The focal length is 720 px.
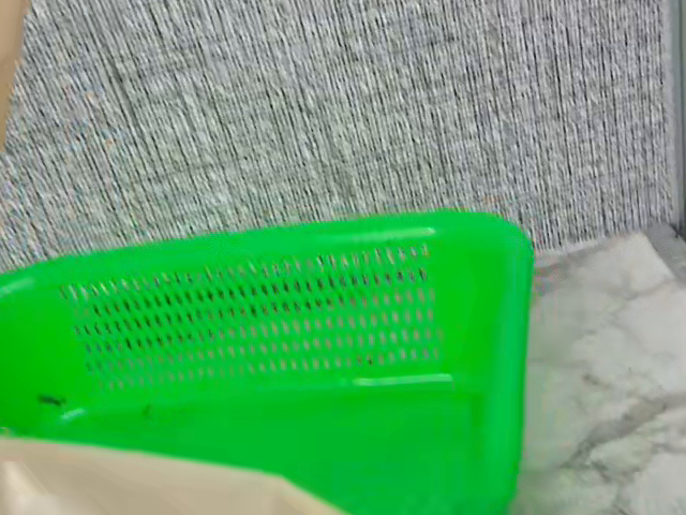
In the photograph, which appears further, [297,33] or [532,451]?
[297,33]

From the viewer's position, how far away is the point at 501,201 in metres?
0.524

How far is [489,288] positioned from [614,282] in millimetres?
170

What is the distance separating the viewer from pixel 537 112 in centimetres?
50.0

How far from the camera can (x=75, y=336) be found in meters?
0.510

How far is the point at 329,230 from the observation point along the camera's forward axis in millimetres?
435

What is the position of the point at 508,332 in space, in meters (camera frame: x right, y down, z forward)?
(0.071, 0.029, 0.294)

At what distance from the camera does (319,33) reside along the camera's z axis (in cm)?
49.9

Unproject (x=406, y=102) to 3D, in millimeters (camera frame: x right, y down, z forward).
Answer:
(49, -97, 507)

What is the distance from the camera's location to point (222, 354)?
0.485 m

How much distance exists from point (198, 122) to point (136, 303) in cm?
12.1

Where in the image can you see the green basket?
(292, 464)

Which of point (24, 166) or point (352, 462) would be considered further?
point (24, 166)

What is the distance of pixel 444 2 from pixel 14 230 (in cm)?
33.0

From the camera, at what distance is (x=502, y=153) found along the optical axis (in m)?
0.511

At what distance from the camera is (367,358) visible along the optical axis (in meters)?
0.454

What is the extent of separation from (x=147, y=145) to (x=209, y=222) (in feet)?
0.197
